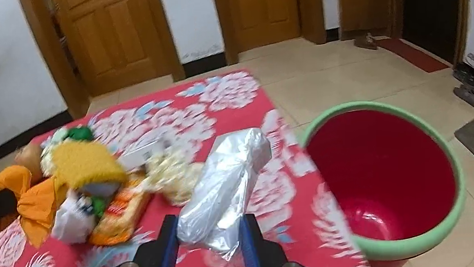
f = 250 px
Could you tell me the width of the crumpled silver plastic wrapper at (228, 189) (centimetres)? No need to be exact. Number only. -> 3
Depth of the crumpled silver plastic wrapper at (228, 189) from the viewer (centimetres)? No need to be exact. Number only. -> 12
How long would a straight line from the crumpled silver plastic wrapper at (228, 189) to the orange bag at (36, 205) be (centimetres)? No need to be exact. Number only. -> 14
